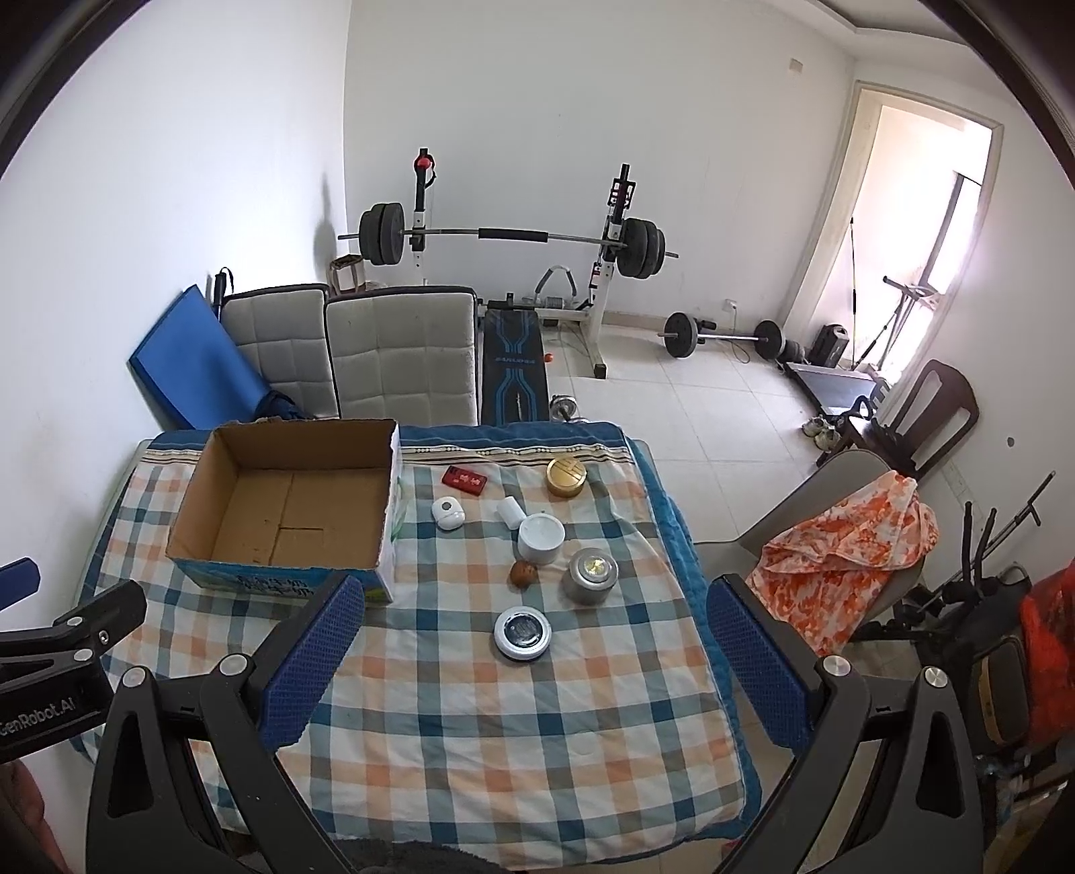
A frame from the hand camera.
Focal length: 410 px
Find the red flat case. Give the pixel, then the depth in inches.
(464,481), 21.8 inches

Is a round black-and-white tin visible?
yep

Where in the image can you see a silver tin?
(590,574)

